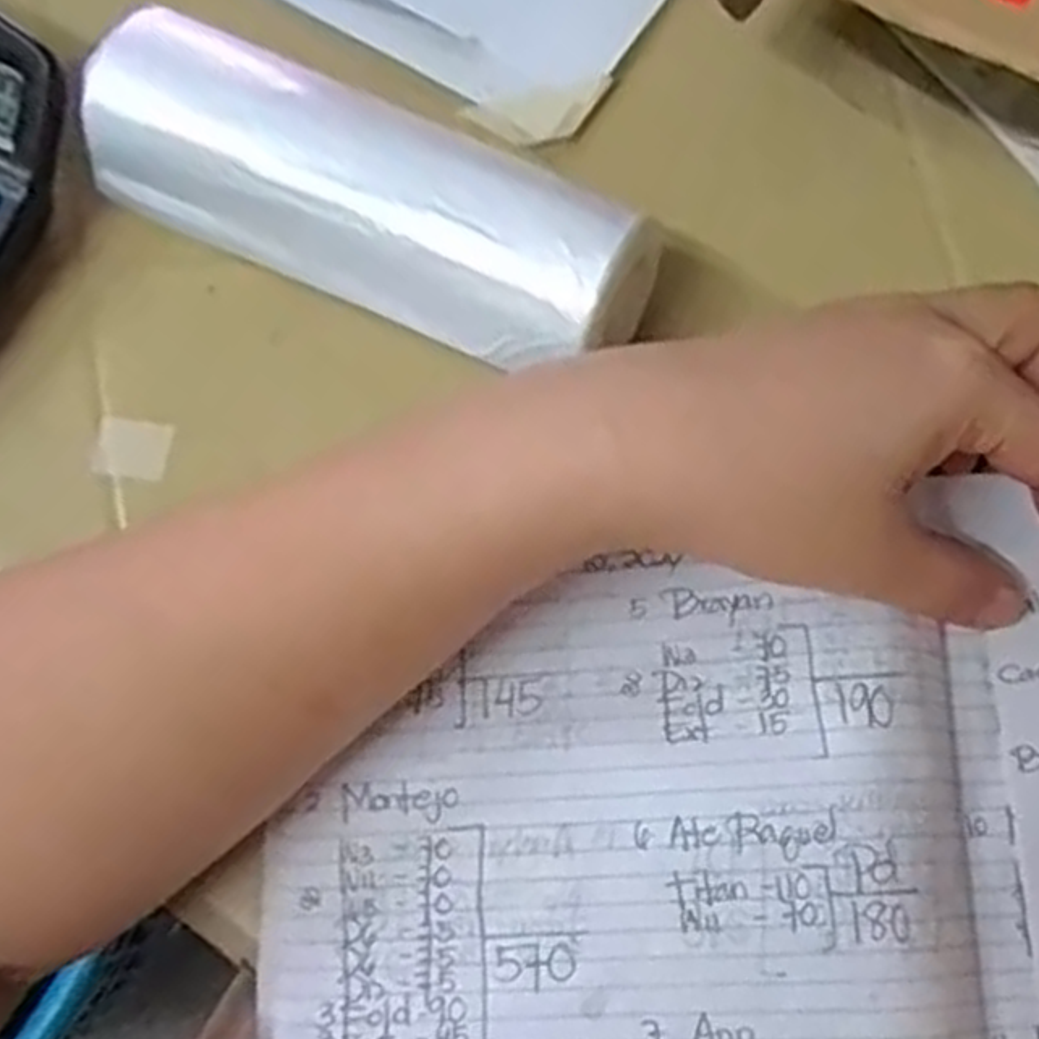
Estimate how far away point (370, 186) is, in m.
0.304
